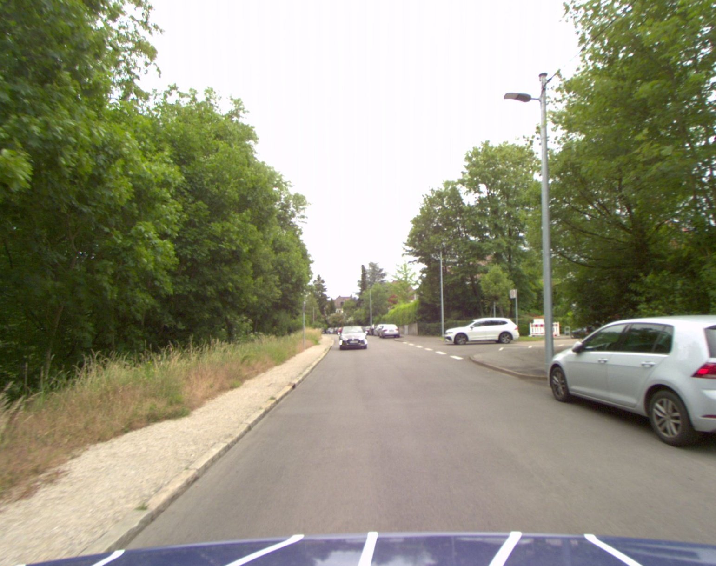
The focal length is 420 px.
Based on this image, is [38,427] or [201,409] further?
[201,409]

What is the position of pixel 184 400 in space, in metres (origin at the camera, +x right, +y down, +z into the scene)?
(-3.22, 2.21, 7.86)

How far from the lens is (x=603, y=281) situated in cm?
1378

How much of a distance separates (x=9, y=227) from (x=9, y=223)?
0.09 metres

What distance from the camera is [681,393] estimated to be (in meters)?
4.25

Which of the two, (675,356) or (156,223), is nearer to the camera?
(675,356)

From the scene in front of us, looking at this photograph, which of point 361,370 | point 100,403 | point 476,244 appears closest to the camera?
point 100,403

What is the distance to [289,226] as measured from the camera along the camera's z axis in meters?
44.5

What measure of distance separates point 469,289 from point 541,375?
100 ft

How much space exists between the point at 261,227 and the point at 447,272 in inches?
1051

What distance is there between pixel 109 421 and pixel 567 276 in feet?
49.6

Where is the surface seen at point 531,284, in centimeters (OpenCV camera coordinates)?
(1705, 18, 4082)

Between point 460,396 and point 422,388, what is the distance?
150 cm

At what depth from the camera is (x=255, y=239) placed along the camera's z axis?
636 inches

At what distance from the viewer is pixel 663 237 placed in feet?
41.4

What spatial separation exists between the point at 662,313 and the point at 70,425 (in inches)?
500

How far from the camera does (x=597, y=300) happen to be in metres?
14.4

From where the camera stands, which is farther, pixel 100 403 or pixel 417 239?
pixel 417 239

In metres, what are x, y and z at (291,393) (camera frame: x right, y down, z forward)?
(-1.54, 2.59, 9.77)

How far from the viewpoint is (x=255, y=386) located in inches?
427

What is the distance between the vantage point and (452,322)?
38.0m

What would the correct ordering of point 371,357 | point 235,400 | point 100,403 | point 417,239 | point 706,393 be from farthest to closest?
point 417,239
point 371,357
point 235,400
point 100,403
point 706,393

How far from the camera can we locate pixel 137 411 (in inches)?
262
